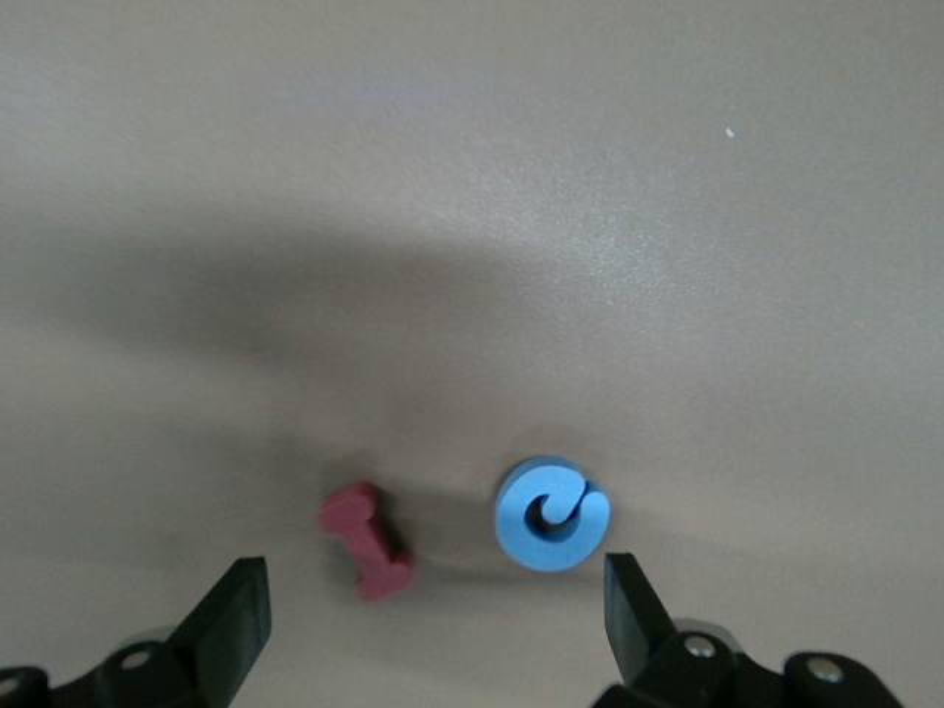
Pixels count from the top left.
**Should the gripper go up or down in the frame to retreat from the blue curled letter at 550,514?**
down

**Does the gripper lie to the left of the blue curled letter at 550,514?**
Yes

**The small red letter at 368,540 is the target. Which way does the blue curled letter at 550,514 have to move in the image to reach it, right or left?**
left

